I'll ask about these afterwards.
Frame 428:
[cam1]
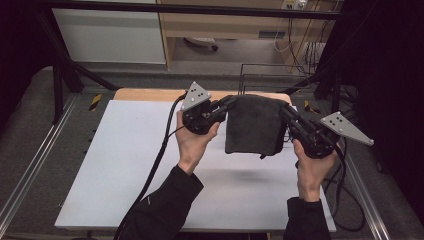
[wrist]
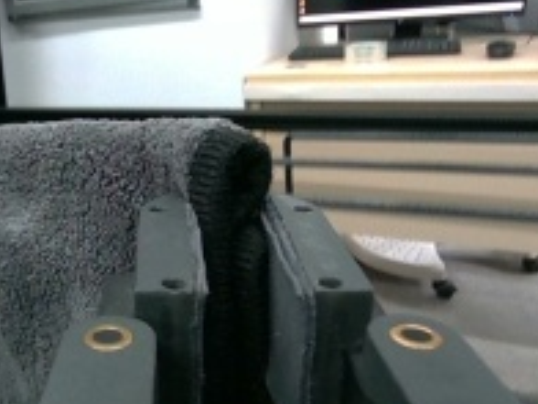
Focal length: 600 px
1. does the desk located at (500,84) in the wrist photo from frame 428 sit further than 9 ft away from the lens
Nope
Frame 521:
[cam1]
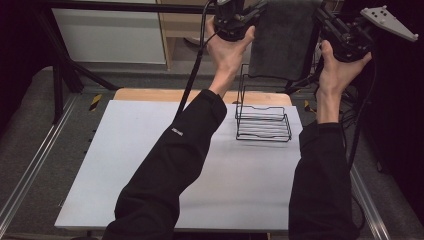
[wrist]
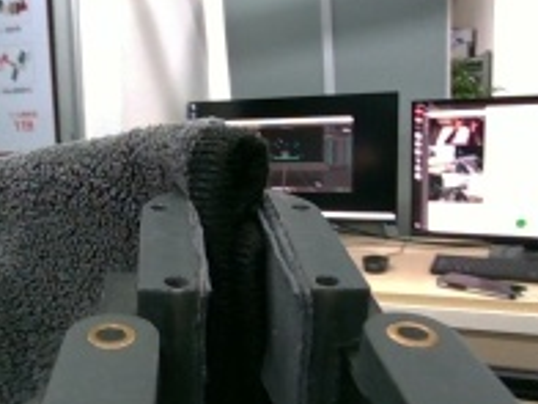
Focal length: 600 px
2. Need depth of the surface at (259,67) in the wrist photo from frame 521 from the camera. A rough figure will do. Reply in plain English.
Close to 7 ft.
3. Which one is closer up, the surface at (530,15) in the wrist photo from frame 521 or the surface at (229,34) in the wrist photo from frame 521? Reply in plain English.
The surface at (229,34) in the wrist photo from frame 521 is closer to the camera.
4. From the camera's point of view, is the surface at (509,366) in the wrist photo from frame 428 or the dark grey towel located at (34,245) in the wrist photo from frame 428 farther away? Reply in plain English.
That would be the surface at (509,366) in the wrist photo from frame 428.
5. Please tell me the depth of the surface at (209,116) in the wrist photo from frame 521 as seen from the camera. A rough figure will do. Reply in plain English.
Depth: 6 ft.
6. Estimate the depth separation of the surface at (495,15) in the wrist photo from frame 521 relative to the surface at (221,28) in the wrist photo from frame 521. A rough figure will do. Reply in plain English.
Something like 5 ft.
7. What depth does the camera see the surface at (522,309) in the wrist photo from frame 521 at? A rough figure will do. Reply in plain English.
About 4 ft from the camera.
